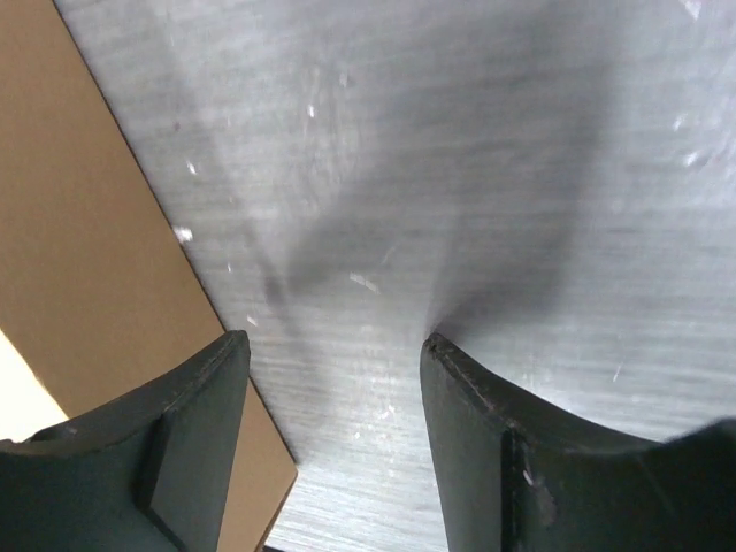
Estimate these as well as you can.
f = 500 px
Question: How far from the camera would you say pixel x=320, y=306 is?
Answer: Maybe 0.158m.

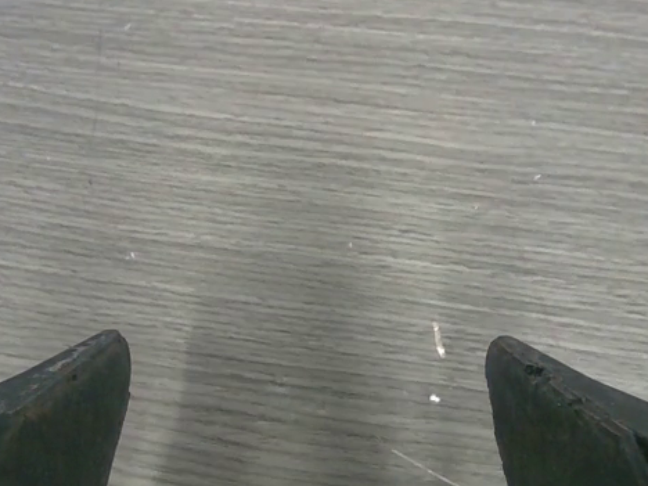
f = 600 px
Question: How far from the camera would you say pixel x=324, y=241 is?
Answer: Maybe 0.193m.

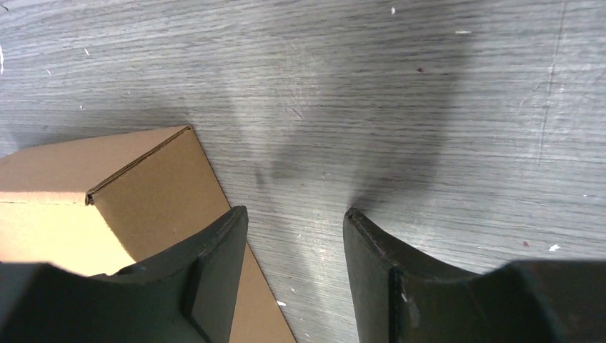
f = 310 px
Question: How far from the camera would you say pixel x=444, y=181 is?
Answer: Maybe 0.121m.

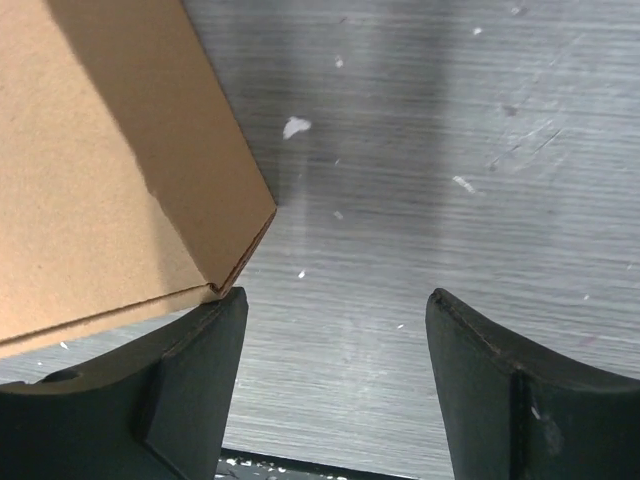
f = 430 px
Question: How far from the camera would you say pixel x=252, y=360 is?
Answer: Maybe 0.217m.

